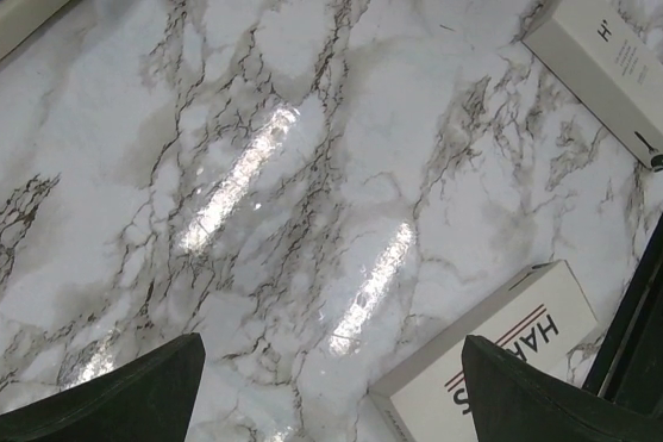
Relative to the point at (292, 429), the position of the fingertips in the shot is higher.
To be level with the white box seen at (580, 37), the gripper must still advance 0.292 m.
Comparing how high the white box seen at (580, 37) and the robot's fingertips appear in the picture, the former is higher.
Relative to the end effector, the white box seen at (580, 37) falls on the right.
